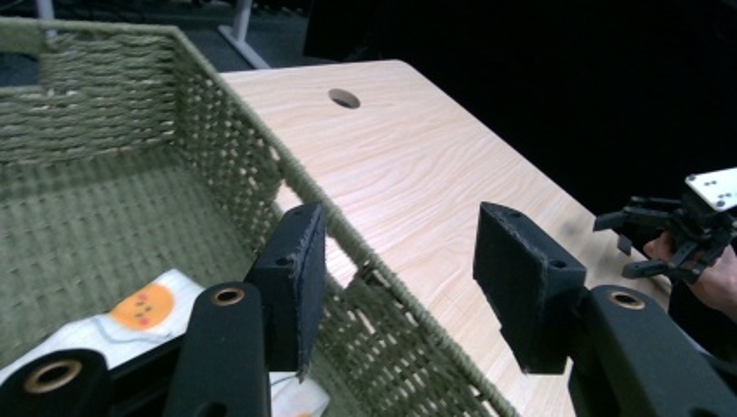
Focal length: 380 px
Prompt: Where in the image can you see the cloth?
Response: (139, 317)

Prompt: Checking: how far is the point at (258, 221) from my camera right now? (in millimeters)
Response: approx. 286 mm

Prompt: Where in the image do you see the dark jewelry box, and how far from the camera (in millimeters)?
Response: not in this picture

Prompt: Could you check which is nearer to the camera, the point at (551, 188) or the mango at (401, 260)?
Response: not in view

